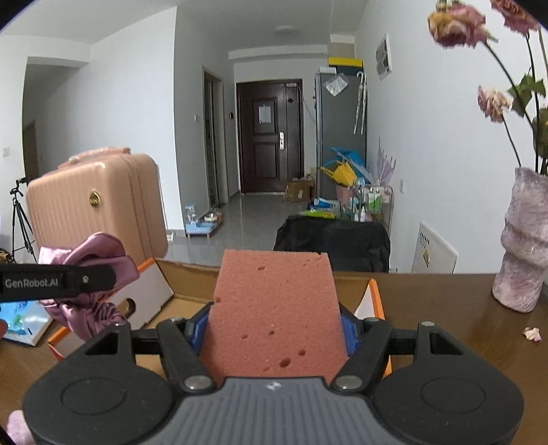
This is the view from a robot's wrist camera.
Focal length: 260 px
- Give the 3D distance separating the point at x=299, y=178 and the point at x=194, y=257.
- Best guess: 9.1ft.
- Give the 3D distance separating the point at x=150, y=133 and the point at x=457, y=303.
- Best guess: 9.5ft.
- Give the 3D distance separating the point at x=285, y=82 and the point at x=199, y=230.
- Best guess: 10.0ft.
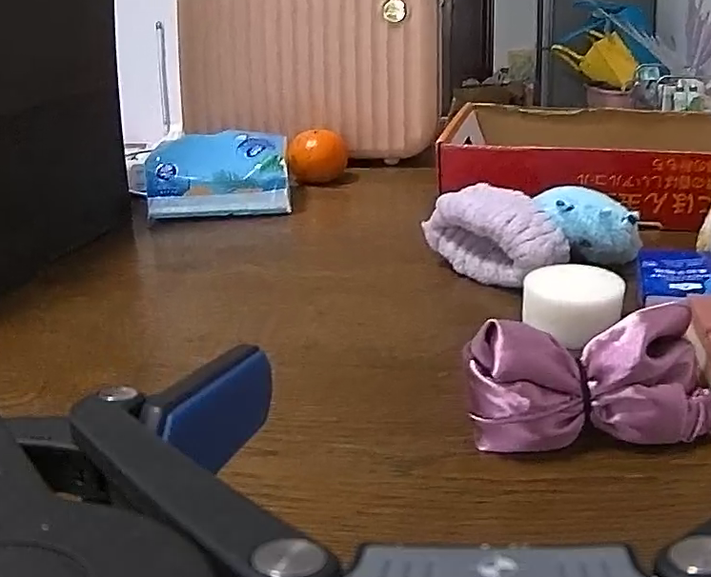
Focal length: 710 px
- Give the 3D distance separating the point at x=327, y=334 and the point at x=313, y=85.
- Best guess: 1.4ft.
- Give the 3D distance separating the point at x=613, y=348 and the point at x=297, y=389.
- Best guess: 0.5ft.
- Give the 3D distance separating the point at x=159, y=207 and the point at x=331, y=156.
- Best guess: 0.6ft.
